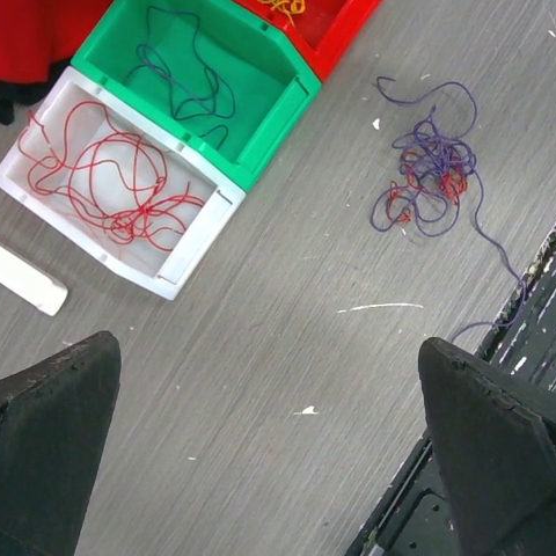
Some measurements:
1. A puck slides from the white plastic bin located at [56, 188] horizontally toward the left border of the image. Will it go over the image's central vertical line?
no
2. Suppose the white plastic bin located at [56, 188] gets nudged to the left in the picture; would it end up more centred?
no
